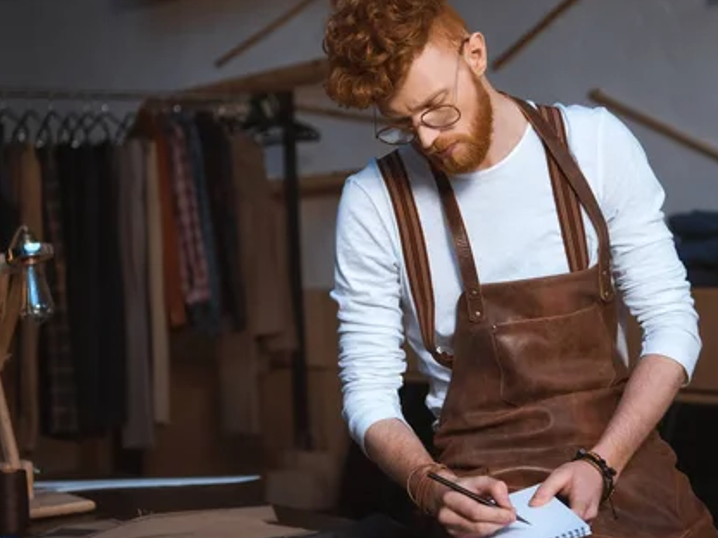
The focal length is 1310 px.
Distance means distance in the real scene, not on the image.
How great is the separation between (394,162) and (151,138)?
2.88 m

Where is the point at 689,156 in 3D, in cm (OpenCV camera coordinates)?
(103, -35, 408)

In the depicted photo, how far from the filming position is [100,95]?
4594mm

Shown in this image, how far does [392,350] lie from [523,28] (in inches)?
111

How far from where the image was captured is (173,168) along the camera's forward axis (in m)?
4.69

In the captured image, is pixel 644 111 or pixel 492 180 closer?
pixel 492 180

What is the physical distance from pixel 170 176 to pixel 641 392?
10.2 ft

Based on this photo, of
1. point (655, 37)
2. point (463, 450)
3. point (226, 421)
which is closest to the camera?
point (463, 450)

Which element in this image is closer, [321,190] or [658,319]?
[658,319]

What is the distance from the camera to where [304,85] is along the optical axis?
551 centimetres

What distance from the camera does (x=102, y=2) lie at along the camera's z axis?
694 cm

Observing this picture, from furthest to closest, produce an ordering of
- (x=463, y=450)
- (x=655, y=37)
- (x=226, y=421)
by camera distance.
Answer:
(x=226, y=421) → (x=655, y=37) → (x=463, y=450)

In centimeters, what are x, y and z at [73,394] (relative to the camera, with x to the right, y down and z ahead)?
(-99, 43, 457)

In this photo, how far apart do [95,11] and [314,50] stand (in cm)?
197

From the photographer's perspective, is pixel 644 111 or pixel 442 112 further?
pixel 644 111

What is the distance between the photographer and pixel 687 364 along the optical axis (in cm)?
186

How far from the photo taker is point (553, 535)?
156cm

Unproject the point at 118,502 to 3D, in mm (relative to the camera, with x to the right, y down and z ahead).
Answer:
(-454, 441, 2486)

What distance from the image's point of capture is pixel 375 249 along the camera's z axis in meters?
1.99

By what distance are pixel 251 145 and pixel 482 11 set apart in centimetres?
98

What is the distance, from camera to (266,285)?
4.85 meters

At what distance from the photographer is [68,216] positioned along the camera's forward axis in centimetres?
459

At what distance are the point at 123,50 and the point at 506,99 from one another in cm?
509
